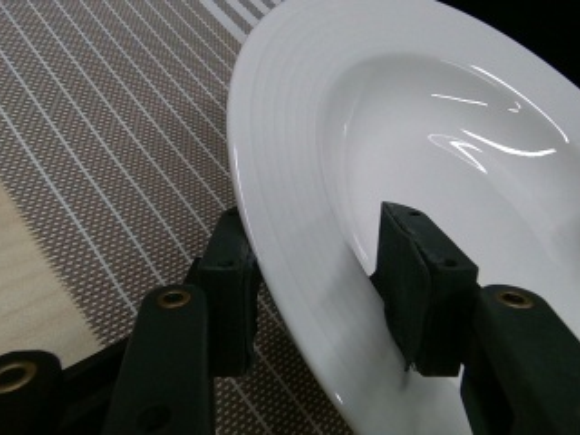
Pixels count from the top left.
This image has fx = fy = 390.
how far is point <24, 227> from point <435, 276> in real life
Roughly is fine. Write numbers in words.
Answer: thirteen centimetres
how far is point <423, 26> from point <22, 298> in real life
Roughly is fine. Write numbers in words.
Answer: nineteen centimetres
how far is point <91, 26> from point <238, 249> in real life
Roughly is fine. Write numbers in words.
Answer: eighteen centimetres
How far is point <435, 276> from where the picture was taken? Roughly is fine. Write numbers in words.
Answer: seven centimetres
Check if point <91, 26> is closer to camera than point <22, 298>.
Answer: no
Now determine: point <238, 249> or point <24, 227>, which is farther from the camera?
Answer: point <24, 227>
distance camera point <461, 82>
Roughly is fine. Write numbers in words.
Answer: eighteen centimetres
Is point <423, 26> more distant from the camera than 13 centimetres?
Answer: yes
